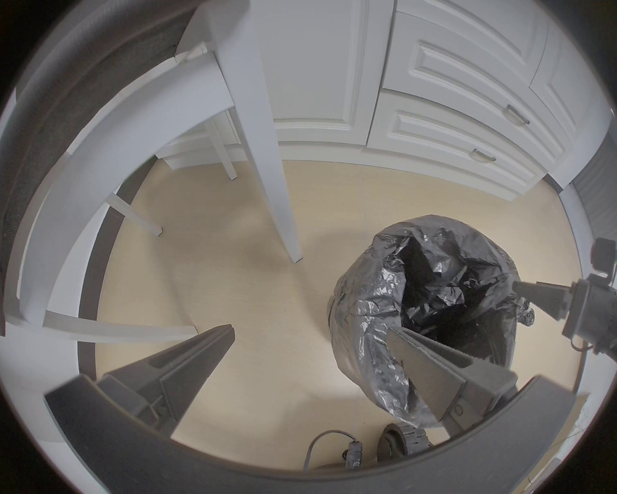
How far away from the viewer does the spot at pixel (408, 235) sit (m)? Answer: The depth is 0.152 m.
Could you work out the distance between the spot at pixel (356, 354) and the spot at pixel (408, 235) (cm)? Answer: My estimate is 12.3 cm.
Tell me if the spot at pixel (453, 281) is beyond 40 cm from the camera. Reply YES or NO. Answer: NO.
